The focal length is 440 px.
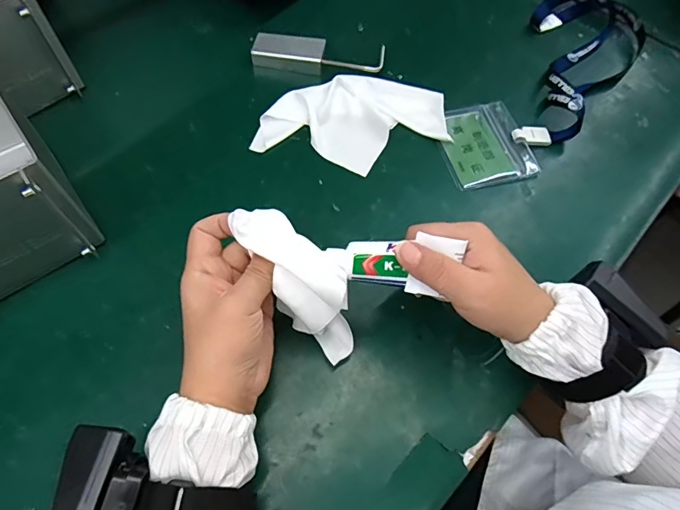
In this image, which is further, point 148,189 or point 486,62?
point 486,62

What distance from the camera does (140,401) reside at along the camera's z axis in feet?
1.07

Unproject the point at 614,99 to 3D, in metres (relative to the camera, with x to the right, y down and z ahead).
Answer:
(0.297, -0.168, 0.486)

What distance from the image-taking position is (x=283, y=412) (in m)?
0.32

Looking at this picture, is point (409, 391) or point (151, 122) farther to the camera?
point (151, 122)

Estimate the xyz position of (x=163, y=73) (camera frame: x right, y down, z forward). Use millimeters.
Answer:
(-191, -196, 475)

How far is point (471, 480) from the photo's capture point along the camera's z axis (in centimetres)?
47.1

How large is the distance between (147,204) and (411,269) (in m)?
0.25

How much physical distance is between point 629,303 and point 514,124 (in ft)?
0.71

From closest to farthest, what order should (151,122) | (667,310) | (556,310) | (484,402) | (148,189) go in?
(556,310) < (484,402) < (148,189) < (151,122) < (667,310)

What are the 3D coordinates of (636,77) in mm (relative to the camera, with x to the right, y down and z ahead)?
(329, -198, 500)

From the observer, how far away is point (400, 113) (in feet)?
1.49

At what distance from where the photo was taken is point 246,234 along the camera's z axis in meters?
0.28

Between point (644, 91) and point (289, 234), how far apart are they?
45.0 centimetres

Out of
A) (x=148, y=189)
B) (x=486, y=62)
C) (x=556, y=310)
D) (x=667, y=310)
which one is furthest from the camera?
(x=667, y=310)

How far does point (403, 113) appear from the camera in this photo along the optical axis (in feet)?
1.49

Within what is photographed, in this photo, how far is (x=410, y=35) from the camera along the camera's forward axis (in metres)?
0.52

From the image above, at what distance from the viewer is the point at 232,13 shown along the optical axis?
516 mm

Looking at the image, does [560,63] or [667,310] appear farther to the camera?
[667,310]

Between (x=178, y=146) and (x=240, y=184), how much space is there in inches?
3.07

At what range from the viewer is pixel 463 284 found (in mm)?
275

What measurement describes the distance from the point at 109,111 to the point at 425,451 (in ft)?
1.43

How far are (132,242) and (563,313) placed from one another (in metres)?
0.34
